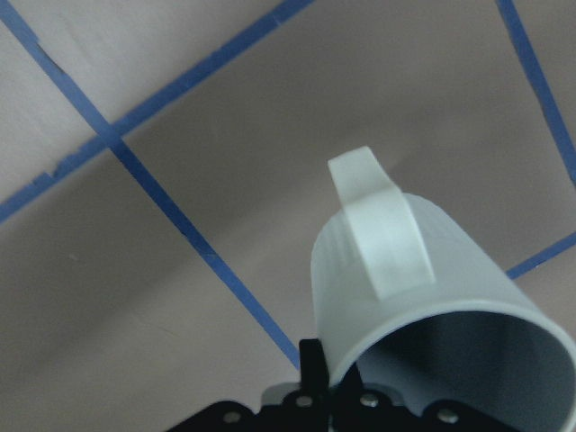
### Give the 3D distance separating the cup at (423,298) and the spot at pixel (261,299). Measure in cm. Roughly is fine.
19

### Estimate the true distance between the spot at pixel (537,99) and the spot at pixel (273,49). Measure in cm. Roughly is fine.
17

### Which object lies further away from the lens, the spot at pixel (537,99) or the cup at (423,298)?
spot at pixel (537,99)

### Depth-wise, which is further back, the spot at pixel (369,105) or the spot at pixel (261,299)?
spot at pixel (261,299)

### Tell which is farther away: the spot at pixel (328,323) or the spot at pixel (324,25).
spot at pixel (324,25)

### dist the spot at pixel (369,105) to the spot at pixel (324,25) in cm? Roughly is fine.
5

### In this image, is the spot at pixel (273,49) over 47 cm away from the camera? Answer yes or no.
No.

